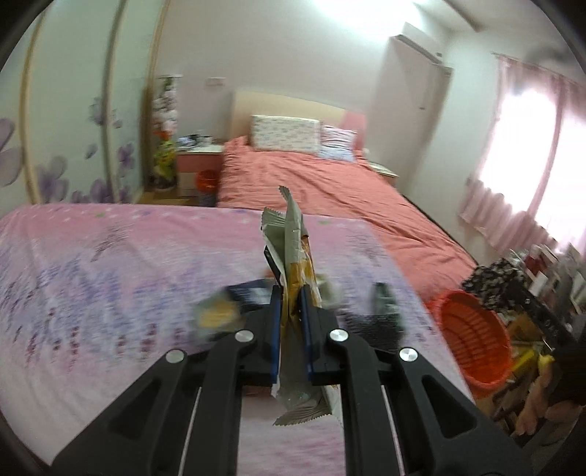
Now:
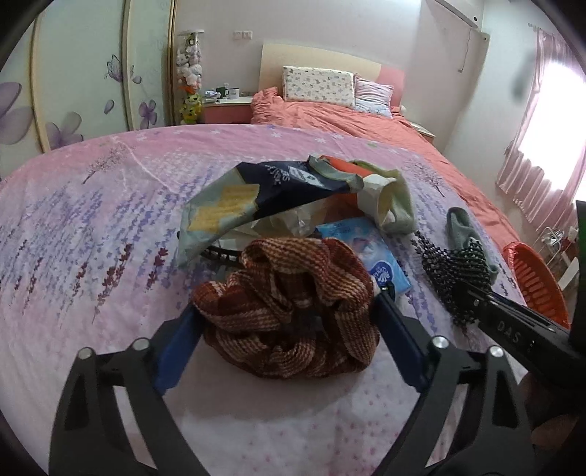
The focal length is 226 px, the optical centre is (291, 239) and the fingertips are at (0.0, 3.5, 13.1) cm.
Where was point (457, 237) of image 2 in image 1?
[378, 305]
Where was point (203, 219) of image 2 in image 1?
[207, 319]
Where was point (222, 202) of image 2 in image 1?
[215, 310]
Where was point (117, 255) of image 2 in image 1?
[146, 331]
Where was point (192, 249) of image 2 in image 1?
[204, 336]
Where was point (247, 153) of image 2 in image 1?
[222, 245]
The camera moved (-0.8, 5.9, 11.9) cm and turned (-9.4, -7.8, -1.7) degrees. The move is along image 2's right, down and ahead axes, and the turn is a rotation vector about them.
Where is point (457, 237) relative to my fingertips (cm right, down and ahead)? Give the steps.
Match in image 1: (378, 305)
Lens distortion: too large to triangulate
Depth by eye ≈ 20.2 cm
Right of the camera ≈ 18.6 cm
Down from the camera ≈ -0.2 cm
From the fingertips = (right, down, depth) - fingertips = (18.6, -0.2, 20.2) - (0.0, 3.5, 13.1) = (18.6, -3.7, 7.1) cm
Between the fingers? no
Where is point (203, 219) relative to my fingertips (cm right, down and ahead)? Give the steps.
Match in image 1: (207, 319)
Lens distortion: too large to triangulate
Depth by eye ≈ 12.3 cm
Right of the camera ≈ -5.1 cm
Down from the camera ≈ -1.2 cm
From the fingertips = (right, down, depth) - fingertips = (-5.1, -1.2, 12.3) - (0.0, 3.5, 13.1) = (-5.1, -4.7, -0.8) cm
Between the fingers? no
